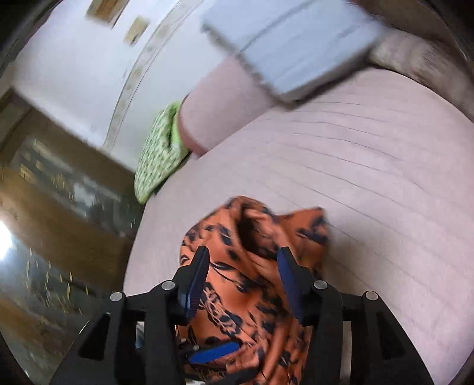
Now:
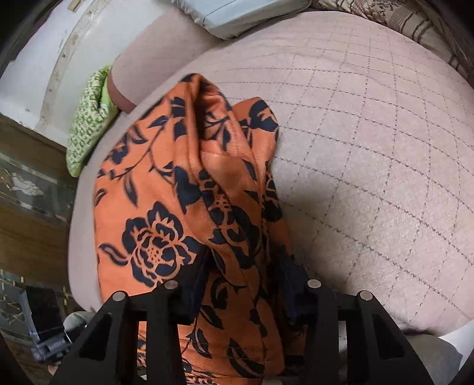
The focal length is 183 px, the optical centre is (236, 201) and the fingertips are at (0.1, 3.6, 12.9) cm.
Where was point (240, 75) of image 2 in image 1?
[304, 156]
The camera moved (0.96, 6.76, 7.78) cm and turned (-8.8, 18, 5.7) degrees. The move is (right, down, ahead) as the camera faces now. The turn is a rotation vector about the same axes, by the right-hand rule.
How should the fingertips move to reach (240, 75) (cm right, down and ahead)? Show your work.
Same point in image 1: (304, 156)
Lens distortion: too large to triangulate
Depth by eye ≈ 24.5 cm
Right of the camera ≈ 0.6 cm
Down from the camera ≈ -20.6 cm
From the fingertips = (right, down, depth) − fingertips = (0.6, -20.6, 24.5) − (0.1, 3.6, 12.9) = (0.5, -24.2, 11.6) cm
Between the fingers? no
